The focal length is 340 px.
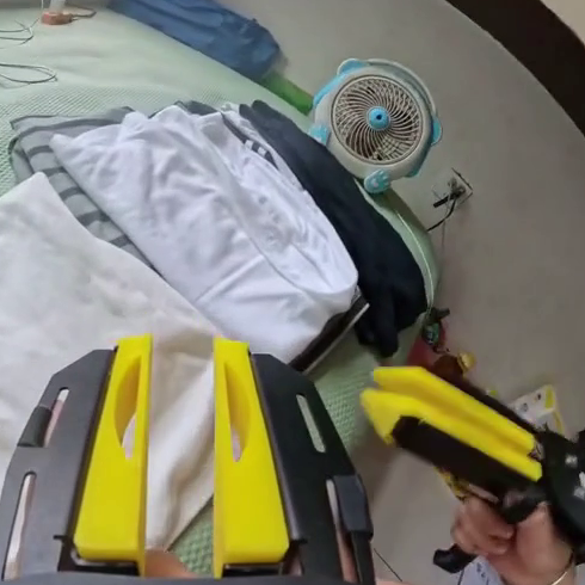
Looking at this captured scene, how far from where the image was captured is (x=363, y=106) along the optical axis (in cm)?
89.9

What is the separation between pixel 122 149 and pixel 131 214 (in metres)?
0.093

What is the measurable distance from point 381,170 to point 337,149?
0.133 meters

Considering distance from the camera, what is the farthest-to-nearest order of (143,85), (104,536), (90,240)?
(143,85) → (90,240) → (104,536)

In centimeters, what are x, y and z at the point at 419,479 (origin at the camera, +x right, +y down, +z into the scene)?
(67.1, 84.5, 145.1)

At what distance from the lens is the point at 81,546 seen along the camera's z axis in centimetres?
4.4

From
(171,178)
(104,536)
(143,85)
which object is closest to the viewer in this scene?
(104,536)

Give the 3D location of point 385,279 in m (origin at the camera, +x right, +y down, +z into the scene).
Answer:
(0.146, -0.022, 0.537)

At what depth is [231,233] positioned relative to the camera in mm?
377

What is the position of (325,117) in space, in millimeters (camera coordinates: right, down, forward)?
(114, -485, 907)

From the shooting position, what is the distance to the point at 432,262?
1079mm

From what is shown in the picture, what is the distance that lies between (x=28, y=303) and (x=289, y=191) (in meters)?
0.341

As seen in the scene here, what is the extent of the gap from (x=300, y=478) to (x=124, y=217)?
30.4cm

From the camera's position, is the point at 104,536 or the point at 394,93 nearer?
the point at 104,536

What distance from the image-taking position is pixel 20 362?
21.2 cm

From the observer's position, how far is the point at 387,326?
50.9cm

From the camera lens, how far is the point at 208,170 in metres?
0.396

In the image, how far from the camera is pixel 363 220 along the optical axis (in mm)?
580

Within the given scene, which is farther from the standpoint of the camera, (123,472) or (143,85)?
(143,85)

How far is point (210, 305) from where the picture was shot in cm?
31.4

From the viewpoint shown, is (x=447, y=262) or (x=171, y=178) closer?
(x=171, y=178)

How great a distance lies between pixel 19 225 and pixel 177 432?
273 millimetres

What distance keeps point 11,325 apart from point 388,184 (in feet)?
3.194
